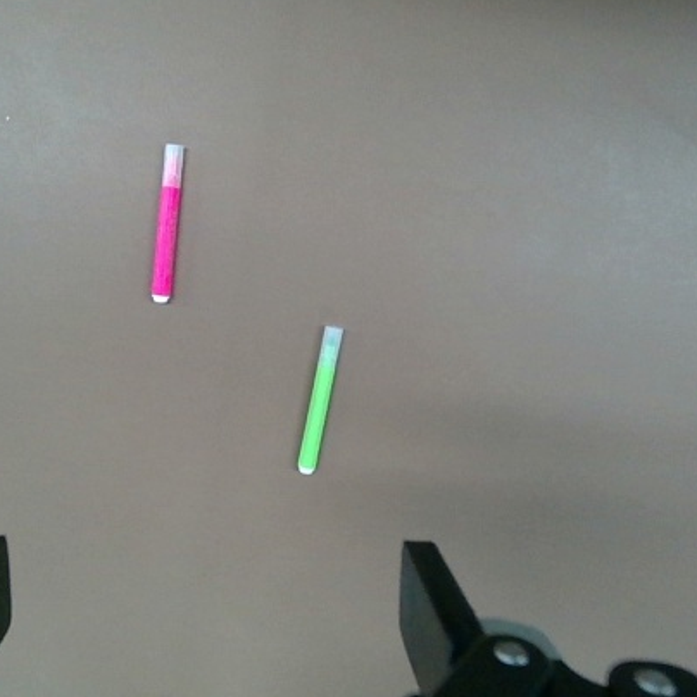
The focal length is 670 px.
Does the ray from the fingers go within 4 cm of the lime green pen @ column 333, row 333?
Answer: no
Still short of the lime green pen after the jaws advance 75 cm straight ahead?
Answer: no
